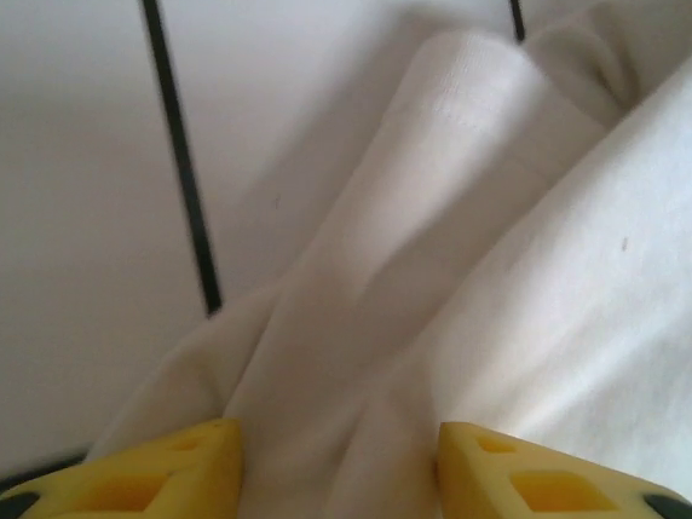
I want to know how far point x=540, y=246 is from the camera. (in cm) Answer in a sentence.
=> Along the camera's viewing axis, point x=540, y=246 is 11.1 centimetres out.
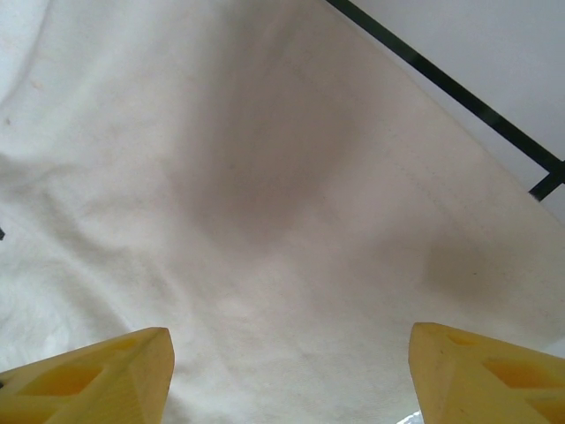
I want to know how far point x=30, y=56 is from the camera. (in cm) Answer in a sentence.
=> Along the camera's viewing axis, point x=30, y=56 is 16.9 centimetres out.
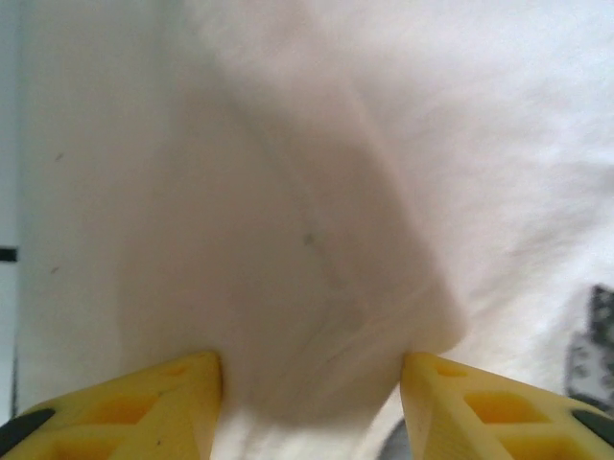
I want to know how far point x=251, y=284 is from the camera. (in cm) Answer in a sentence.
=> Along the camera's viewing axis, point x=251, y=284 is 10.1 centimetres out.
